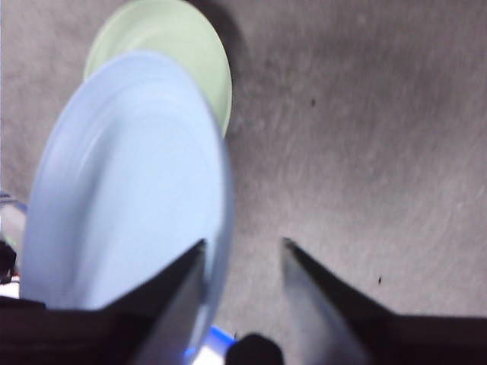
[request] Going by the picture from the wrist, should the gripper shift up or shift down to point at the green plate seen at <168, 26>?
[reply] up
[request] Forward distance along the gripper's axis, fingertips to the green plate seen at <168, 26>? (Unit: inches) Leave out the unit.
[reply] 11.4
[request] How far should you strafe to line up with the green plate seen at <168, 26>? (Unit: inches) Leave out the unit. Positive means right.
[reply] -3.4
